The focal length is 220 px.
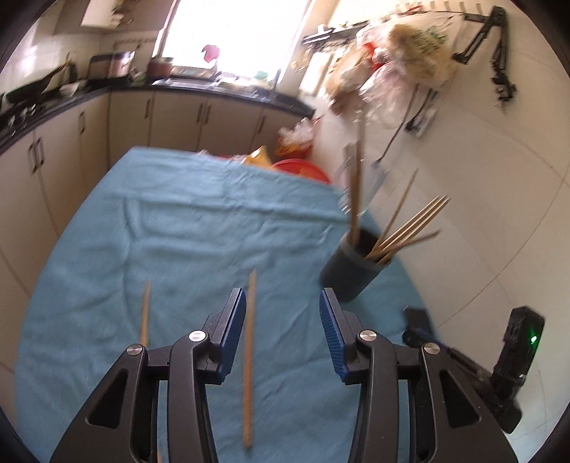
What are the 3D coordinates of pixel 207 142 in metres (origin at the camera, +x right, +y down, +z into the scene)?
(-0.515, -0.645, 1.334)

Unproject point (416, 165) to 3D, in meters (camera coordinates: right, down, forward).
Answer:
(0.426, -0.230, 0.582)

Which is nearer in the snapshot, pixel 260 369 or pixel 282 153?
pixel 260 369

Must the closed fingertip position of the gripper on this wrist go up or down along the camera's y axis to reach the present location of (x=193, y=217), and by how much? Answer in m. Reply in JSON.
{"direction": "up", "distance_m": 0.070}

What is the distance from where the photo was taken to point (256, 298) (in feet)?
0.951

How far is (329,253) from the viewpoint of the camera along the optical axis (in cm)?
41.9

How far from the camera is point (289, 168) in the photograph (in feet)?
3.353

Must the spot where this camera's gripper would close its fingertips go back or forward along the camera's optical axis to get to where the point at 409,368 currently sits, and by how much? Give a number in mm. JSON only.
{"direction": "back", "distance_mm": 69}

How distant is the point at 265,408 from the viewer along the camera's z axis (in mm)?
183

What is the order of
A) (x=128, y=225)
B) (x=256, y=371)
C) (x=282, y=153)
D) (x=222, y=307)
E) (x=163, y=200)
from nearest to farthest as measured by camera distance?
(x=256, y=371) → (x=222, y=307) → (x=128, y=225) → (x=163, y=200) → (x=282, y=153)

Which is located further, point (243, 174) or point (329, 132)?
point (329, 132)

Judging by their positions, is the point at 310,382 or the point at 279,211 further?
the point at 279,211

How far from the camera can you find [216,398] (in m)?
0.175

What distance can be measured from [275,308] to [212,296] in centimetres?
8.7

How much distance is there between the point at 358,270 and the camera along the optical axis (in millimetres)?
289

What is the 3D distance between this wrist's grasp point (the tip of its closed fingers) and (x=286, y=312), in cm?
17.3

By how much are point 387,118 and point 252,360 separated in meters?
0.794

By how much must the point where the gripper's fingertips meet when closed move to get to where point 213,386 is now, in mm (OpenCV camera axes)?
(-74, 123, 54)

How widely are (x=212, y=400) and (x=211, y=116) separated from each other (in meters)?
1.465

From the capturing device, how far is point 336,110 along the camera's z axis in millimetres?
979

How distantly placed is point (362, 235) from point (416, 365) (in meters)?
0.284

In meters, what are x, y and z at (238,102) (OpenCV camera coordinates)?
(-0.284, -0.864, 1.185)

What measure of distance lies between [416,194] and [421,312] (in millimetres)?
385

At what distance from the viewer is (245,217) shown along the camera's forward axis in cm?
41.1

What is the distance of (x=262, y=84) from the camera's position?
1.565 m

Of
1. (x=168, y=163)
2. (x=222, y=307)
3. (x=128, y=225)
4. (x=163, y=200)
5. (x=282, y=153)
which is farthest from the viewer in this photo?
(x=282, y=153)

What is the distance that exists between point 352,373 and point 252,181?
0.503m
